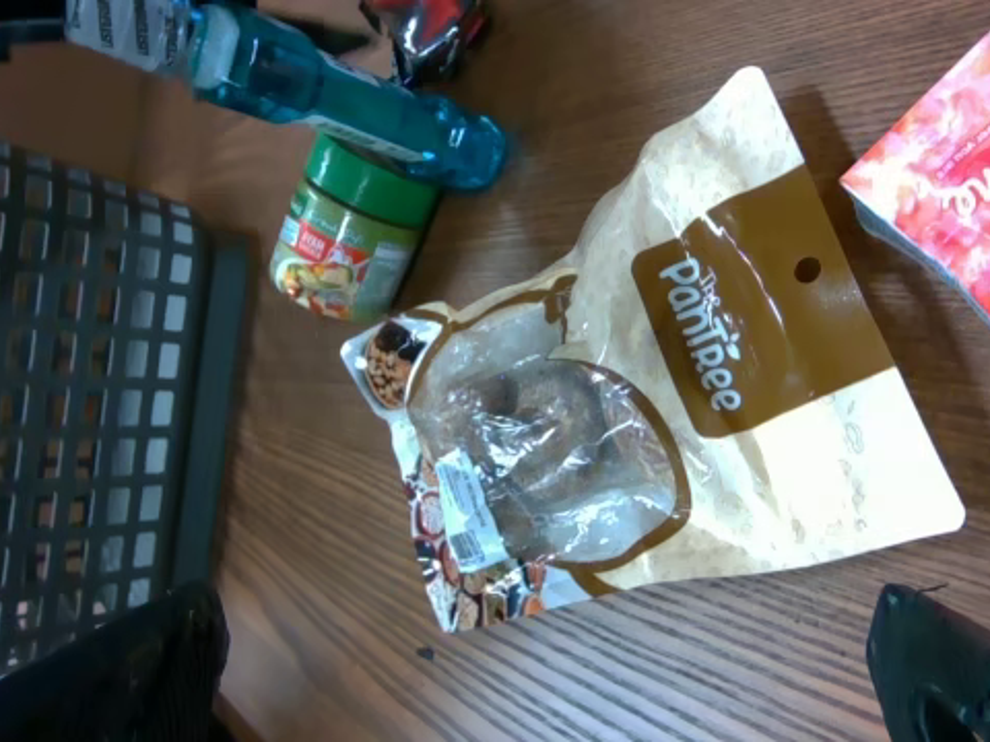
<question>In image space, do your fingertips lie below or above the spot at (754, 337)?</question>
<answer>Below</answer>
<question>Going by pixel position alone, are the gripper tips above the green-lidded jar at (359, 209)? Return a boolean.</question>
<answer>False</answer>
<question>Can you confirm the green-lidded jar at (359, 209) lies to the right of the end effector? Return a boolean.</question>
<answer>False</answer>
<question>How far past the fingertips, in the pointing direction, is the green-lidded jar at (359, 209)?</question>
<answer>25 cm</answer>
